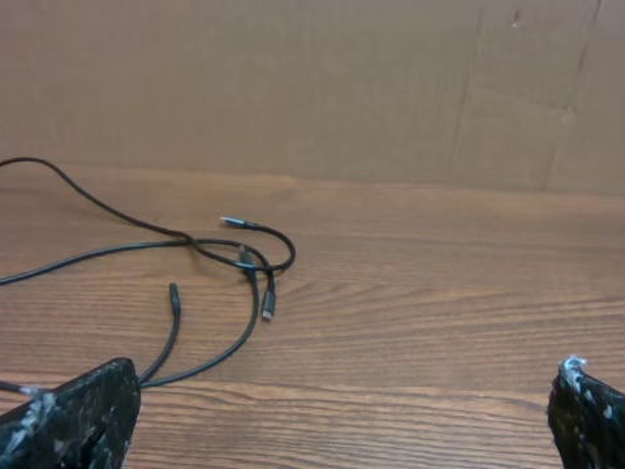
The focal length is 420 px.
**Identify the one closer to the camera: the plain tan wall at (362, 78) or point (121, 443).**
The closer one is point (121, 443).

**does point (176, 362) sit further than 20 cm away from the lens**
Yes

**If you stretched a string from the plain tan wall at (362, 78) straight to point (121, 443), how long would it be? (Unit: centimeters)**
roughly 53.6 cm

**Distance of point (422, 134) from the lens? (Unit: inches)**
23.0 in or so.

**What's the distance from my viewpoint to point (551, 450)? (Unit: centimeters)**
Approximately 25.3 cm.

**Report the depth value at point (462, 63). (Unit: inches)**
Approximately 21.0 in.

